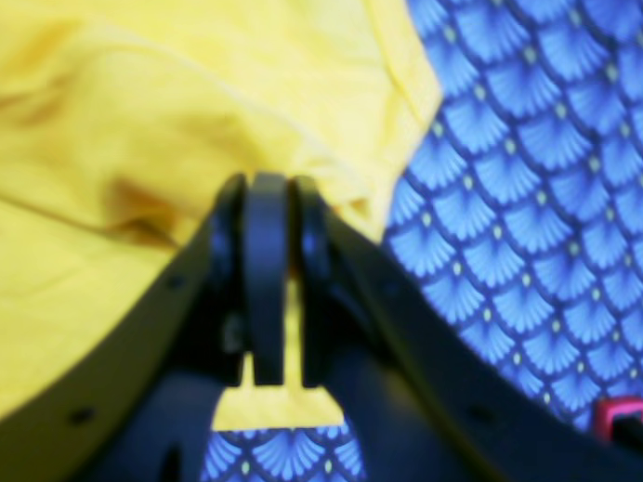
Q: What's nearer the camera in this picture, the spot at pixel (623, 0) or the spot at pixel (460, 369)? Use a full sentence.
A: In the comparison between the spot at pixel (623, 0) and the spot at pixel (460, 369), the closer to the camera is the spot at pixel (460, 369).
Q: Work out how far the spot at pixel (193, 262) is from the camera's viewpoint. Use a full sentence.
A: From the lens, the spot at pixel (193, 262) is about 8.8 cm away.
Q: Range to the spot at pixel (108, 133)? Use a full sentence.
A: Measured from the camera, the spot at pixel (108, 133) is 16.3 cm away.
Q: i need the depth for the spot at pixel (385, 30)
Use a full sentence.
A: The spot at pixel (385, 30) has a depth from the camera of 21.0 cm.
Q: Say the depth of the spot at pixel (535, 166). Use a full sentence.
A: The spot at pixel (535, 166) sits 24.4 cm from the camera.
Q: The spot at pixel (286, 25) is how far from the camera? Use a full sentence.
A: The spot at pixel (286, 25) lies at roughly 19.6 cm from the camera.
